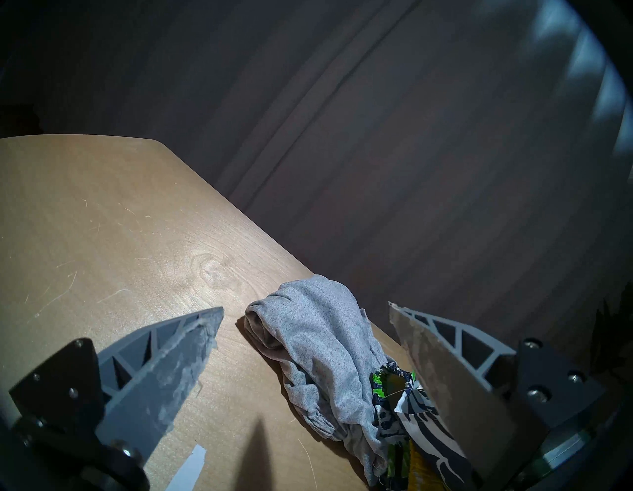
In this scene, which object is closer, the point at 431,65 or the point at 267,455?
the point at 267,455

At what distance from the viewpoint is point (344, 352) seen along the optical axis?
235 millimetres

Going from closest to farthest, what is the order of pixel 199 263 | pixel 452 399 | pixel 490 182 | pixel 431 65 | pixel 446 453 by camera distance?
pixel 452 399
pixel 446 453
pixel 199 263
pixel 431 65
pixel 490 182

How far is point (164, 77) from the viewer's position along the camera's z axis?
0.848 metres

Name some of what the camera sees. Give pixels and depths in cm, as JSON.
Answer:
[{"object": "grey shorts", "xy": [326, 350], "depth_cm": 22.3}, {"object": "floral cloth", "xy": [410, 415], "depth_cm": 19.0}]

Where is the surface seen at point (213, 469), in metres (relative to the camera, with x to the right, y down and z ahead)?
(-0.062, 0.142, 0.124)

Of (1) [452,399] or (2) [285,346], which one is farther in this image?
(2) [285,346]

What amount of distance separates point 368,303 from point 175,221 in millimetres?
898

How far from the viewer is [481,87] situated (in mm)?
751

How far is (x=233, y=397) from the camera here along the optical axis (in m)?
0.175

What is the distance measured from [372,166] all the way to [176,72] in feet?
2.837

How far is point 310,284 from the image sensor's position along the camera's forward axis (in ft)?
1.065

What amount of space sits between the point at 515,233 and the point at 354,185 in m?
0.670

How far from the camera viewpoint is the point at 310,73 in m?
0.806

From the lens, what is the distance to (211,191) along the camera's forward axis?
1.360 feet

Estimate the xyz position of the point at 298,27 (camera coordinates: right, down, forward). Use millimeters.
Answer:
(-49, -781, 758)

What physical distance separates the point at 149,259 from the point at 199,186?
0.217 meters

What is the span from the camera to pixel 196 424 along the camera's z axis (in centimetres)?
14.1
